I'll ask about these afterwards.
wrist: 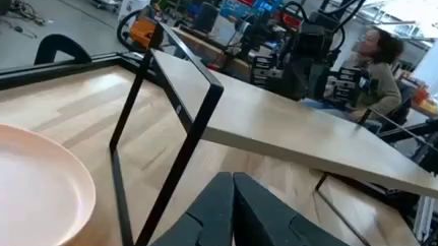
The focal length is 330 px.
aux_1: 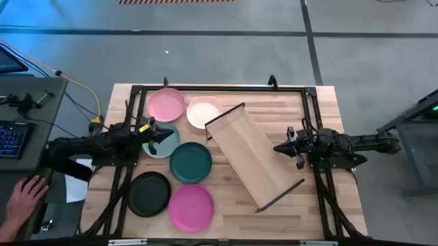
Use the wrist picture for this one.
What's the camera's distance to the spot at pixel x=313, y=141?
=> Approx. 35.9 cm.
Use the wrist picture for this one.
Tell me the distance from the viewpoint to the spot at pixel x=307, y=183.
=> Approx. 65.5 cm.
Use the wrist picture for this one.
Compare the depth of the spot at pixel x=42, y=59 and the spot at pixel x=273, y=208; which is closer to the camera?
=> The spot at pixel x=273, y=208.
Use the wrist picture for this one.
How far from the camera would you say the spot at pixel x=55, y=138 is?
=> Approx. 40.9 cm.
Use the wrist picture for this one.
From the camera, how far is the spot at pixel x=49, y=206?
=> Approx. 30.7 cm.
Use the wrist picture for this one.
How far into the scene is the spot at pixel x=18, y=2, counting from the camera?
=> Approx. 369.5 cm.
